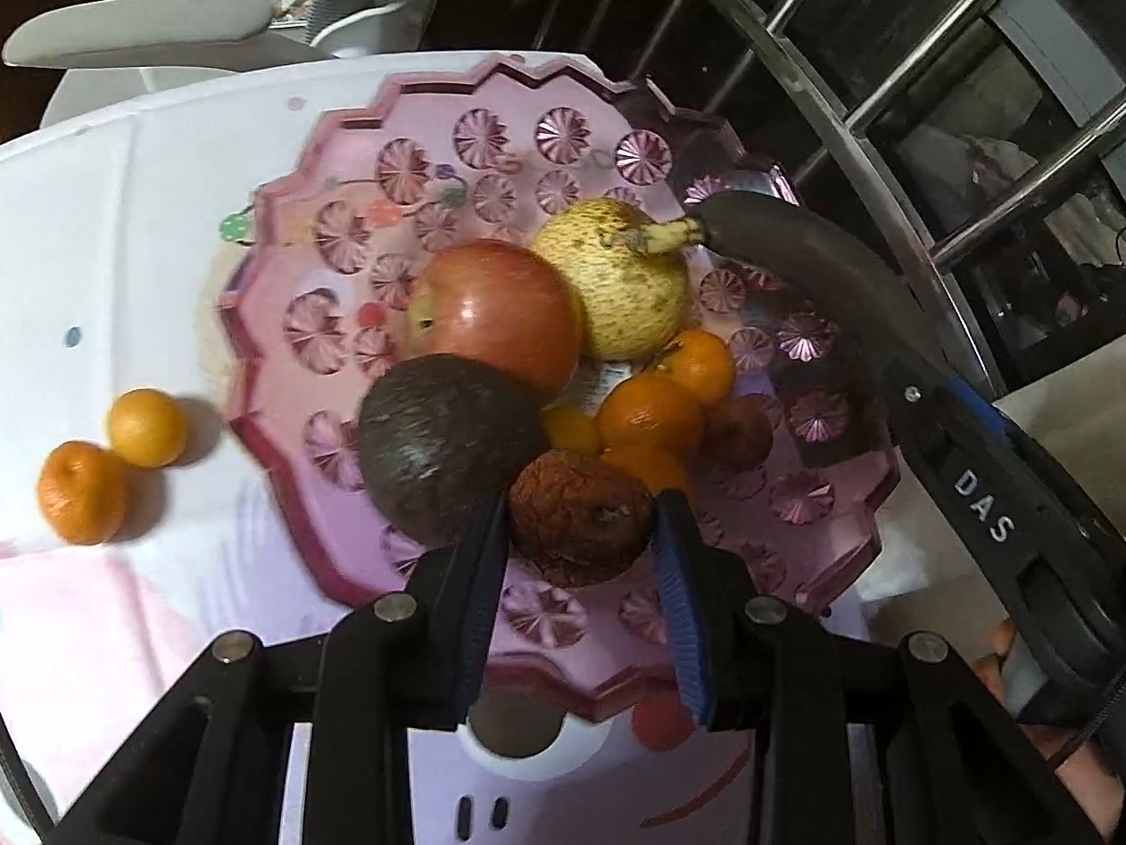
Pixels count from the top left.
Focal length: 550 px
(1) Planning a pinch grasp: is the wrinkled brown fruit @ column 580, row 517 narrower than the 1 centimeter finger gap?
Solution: No
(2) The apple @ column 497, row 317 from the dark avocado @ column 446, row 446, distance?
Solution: 5.4 centimeters
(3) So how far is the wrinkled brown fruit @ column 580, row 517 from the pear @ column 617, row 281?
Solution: 12.2 centimeters
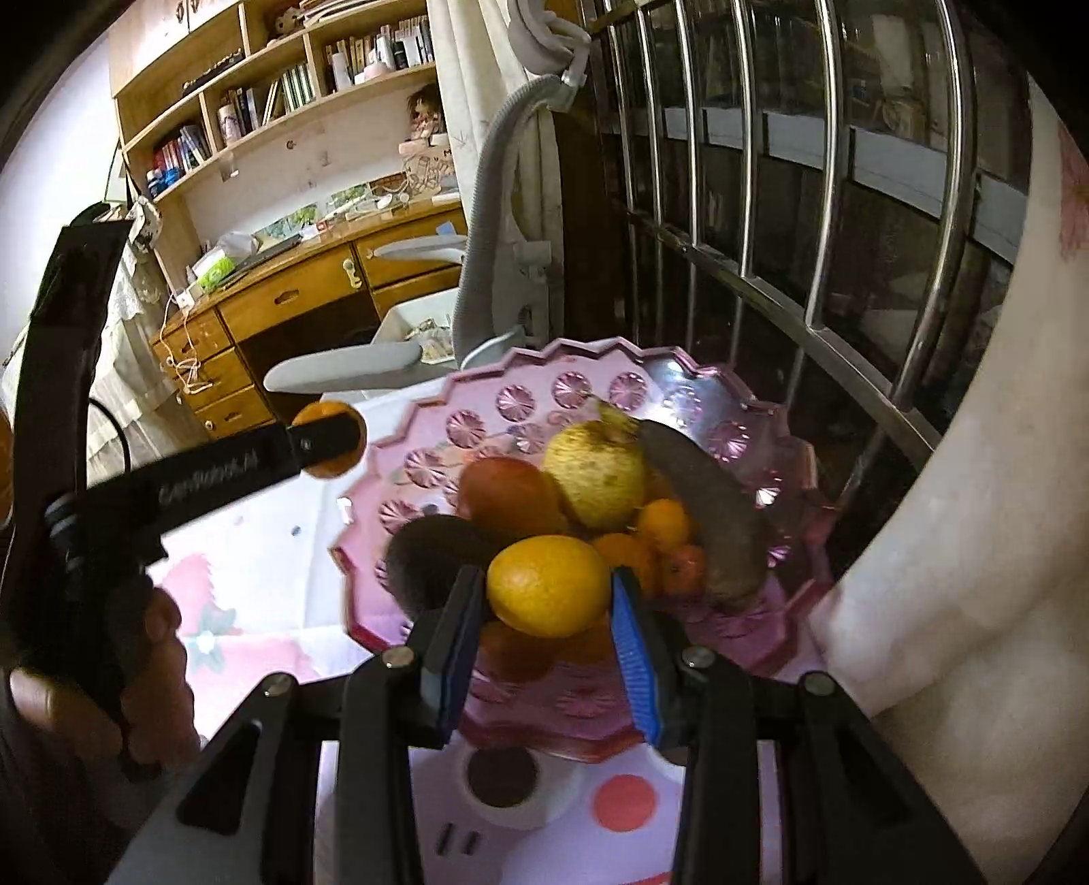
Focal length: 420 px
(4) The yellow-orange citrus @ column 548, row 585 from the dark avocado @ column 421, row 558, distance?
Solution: 9.2 centimeters
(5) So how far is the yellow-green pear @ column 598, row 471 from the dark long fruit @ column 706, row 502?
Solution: 6.3 centimeters
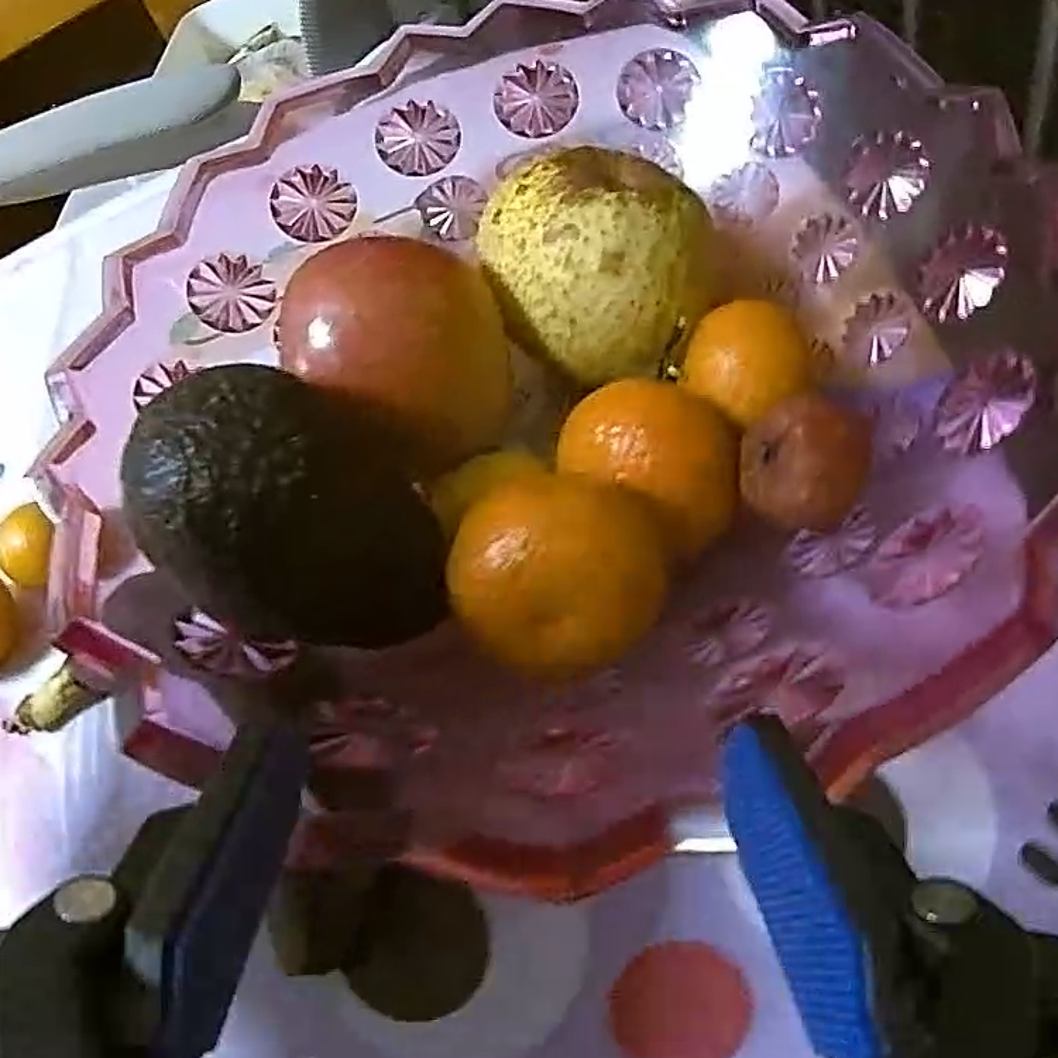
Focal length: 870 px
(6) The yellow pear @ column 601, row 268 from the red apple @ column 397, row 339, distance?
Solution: 5.3 centimeters
